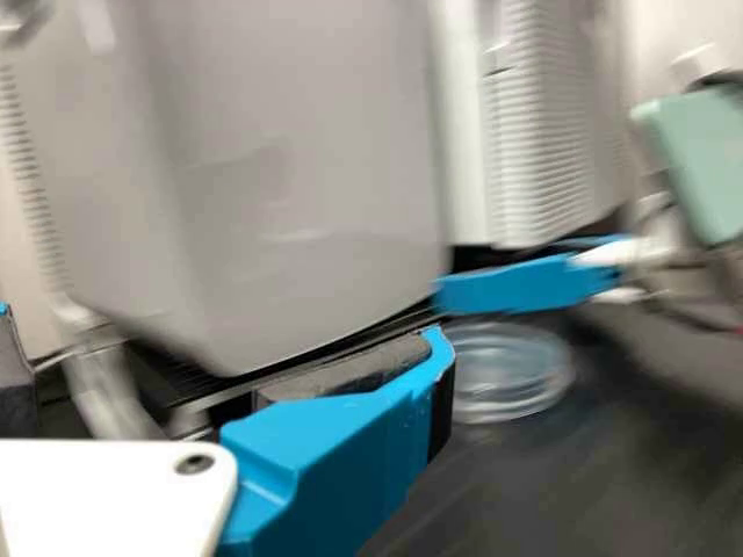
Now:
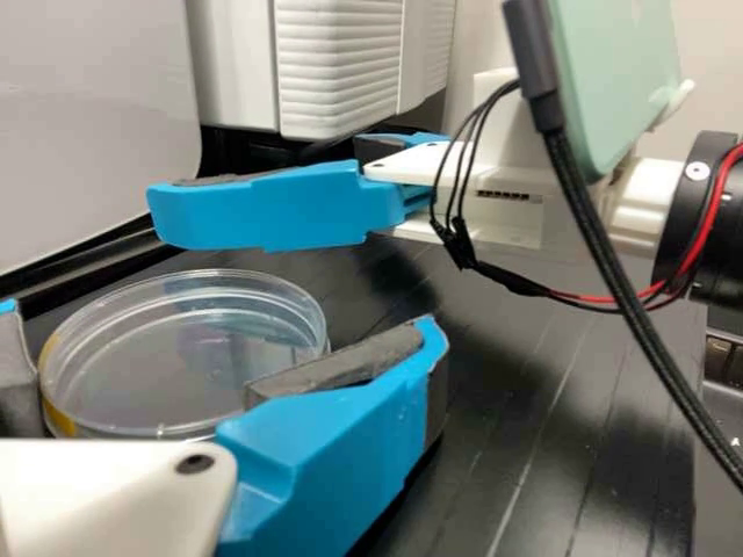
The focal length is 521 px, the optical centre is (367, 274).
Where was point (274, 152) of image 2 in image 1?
[493, 259]
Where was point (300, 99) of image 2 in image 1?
[513, 220]
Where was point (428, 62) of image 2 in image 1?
[607, 184]
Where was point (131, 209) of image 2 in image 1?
[406, 298]
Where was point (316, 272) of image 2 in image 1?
[538, 332]
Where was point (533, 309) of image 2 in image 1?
[713, 351]
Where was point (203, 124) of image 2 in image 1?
[442, 244]
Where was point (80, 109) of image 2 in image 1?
[387, 238]
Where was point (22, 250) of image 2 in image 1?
[356, 320]
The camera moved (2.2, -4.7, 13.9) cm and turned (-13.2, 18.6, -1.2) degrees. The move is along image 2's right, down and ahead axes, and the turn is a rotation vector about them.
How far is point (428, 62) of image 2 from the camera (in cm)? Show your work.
Same point in image 1: (607, 184)
Lens distortion: small
With the camera's turn undone = (607, 184) rotated by (13.2, -18.6, 1.2) degrees = (434, 70)
Parallax in y = 70 − 62 = 8 px, too small to triangulate
Depth ≈ 50.4 cm
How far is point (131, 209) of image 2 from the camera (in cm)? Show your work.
Same point in image 1: (406, 298)
Lens distortion: small
With the camera's turn undone = (406, 298) rotated by (13.2, -18.6, 1.2) degrees = (233, 174)
Parallax in x = 233 − 131 = 102 px
Pixels from centre = 233 − 367 = -134 px
Depth = (focal length × move right − pixels from centre × move ahead) ÷ parallax = (521 × 2.2 − (-134) × 13.9) ÷ 102 = (1146.2 − (-1862.6)) ÷ 102 = 3008.8 ÷ 102 = 29.5 cm
